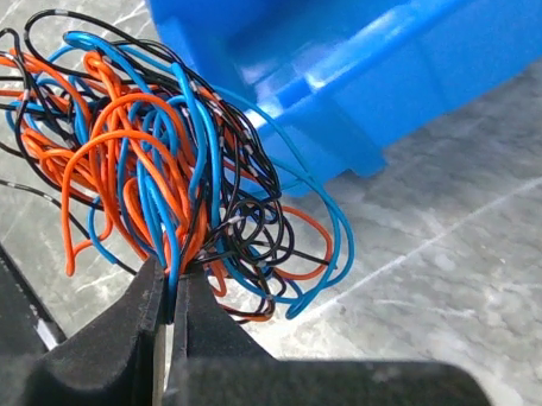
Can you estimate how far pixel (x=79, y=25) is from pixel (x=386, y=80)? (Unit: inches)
12.9 inches
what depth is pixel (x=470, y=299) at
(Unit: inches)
10.4 inches
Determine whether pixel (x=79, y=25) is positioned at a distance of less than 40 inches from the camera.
yep
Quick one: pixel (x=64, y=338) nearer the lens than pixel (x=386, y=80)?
nope
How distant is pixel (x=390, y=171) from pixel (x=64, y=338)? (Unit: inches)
10.4 inches
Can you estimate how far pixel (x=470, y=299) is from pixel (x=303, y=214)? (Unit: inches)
3.6 inches
